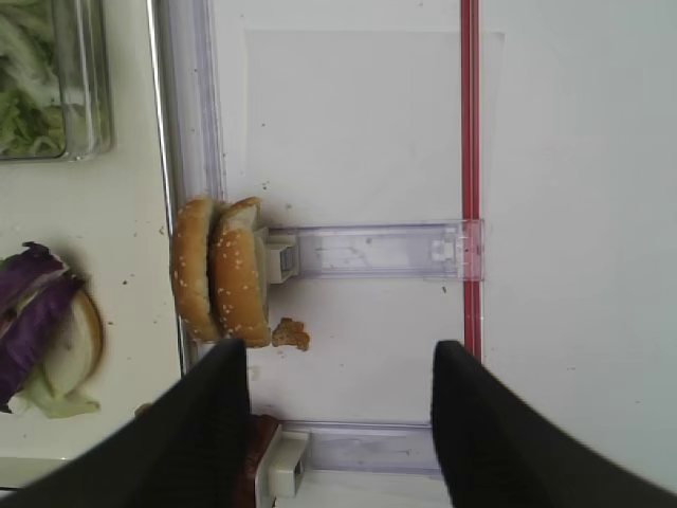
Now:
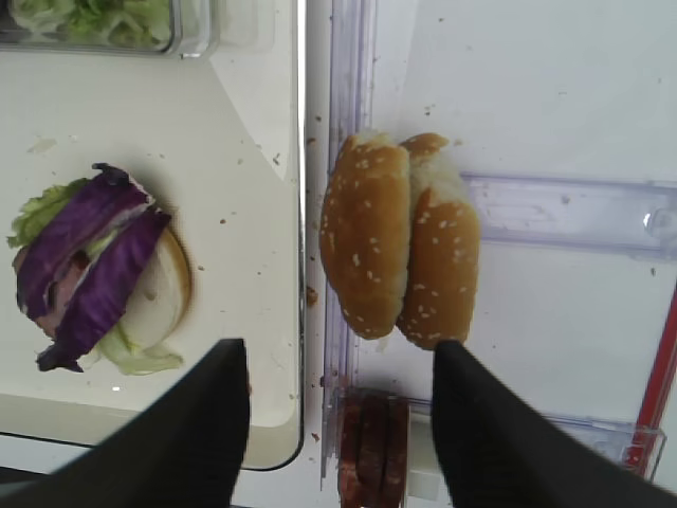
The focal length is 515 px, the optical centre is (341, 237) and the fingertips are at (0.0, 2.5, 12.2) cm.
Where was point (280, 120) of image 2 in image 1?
[158, 200]
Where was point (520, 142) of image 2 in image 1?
[330, 201]
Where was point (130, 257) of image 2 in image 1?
[48, 311]
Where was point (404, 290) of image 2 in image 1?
[206, 291]
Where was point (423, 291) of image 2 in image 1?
[222, 292]
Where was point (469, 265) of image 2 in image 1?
[246, 270]
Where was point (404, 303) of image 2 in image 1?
[210, 303]
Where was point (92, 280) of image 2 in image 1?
[16, 329]
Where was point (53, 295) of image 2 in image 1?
out of view
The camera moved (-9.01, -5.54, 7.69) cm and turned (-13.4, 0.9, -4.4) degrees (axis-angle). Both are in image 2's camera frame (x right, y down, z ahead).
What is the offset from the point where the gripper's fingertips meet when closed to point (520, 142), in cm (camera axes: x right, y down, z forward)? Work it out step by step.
Same point in image 1: (330, 201)
Lens distortion: small
Corrected for the turn = (330, 201) rotated by (13.4, -0.9, 4.4) degrees = (329, 75)
Parallax in x = 329 - 520 = -191 px
Pixels from centre = 329 - 341 = -12 px
Depth = (focal length * move right - pixels from centre * move ahead) / parallax = (515 * (-9.01) - (-12) * 7.69) / (-191) = (-4640.15 - (-92.28)) / (-191) = -4547.87 / (-191) = 23.8 cm
Right of the camera = (x - centre x) * depth / focal length = (520 - 341) * 23.8 / 515 = 8.3 cm
Down from the camera = (y - centre y) * depth / focal length = (142 - 237) * 23.8 / 515 = -4.4 cm
From the fingertips = (right, down, depth) - fingertips = (8.3, -4.4, 23.8) - (0.0, 2.5, 12.2) = (8.3, -6.9, 11.6) cm
Would the fingertips close on that exact spot? no
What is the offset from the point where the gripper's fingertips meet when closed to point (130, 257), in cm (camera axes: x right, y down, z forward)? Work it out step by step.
Same point in image 1: (48, 311)
Lens distortion: small
Corrected for the turn = (48, 311) rotated by (13.4, -0.9, 4.4) degrees = (37, 167)
Parallax in x = 37 - 130 = -93 px
Pixels from centre = 37 - 341 = -304 px
Depth = (focal length * move right - pixels from centre * move ahead) / parallax = (515 * (-9.01) - (-304) * 7.69) / (-93) = (-4640.15 - (-2337.76)) / (-93) = -2302.39 / (-93) = 24.8 cm
Right of the camera = (x - centre x) * depth / focal length = (130 - 341) * 24.8 / 515 = -10.2 cm
Down from the camera = (y - centre y) * depth / focal length = (257 - 237) * 24.8 / 515 = 1.0 cm
From the fingertips = (right, down, depth) - fingertips = (-10.2, 1.0, 24.8) - (0.0, 2.5, 12.2) = (-10.2, -1.5, 12.6) cm
Would the fingertips close on that exact spot? no
